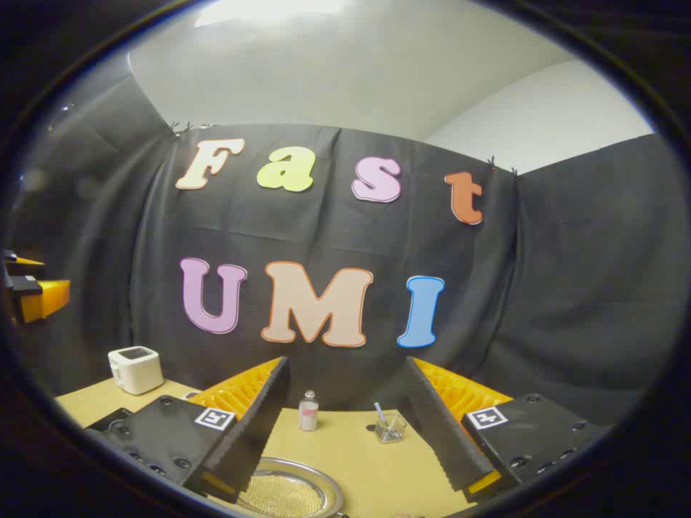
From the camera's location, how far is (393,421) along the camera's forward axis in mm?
573

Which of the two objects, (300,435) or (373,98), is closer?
(300,435)

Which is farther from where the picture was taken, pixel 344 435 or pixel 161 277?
pixel 161 277

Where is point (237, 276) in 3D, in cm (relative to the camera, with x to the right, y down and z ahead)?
(-38.7, 6.9, 76.1)

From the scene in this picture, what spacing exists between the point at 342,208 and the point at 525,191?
3.344 feet

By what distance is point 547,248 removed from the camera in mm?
737

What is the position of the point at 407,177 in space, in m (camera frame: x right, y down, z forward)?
(0.266, -0.406, 0.927)

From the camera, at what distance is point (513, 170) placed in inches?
41.49

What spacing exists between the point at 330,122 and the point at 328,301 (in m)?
2.377

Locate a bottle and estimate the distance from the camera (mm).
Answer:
[308, 411], 574 mm

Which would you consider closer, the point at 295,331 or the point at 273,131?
the point at 295,331

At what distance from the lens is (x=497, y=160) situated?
4.183ft

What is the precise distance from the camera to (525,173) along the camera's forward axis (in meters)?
0.948

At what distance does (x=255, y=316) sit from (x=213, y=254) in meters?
0.304

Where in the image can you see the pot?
(288, 493)

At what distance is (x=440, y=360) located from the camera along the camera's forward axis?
800 mm

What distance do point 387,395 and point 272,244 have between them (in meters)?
0.803

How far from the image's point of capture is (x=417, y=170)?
3.087ft

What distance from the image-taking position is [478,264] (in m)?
0.904
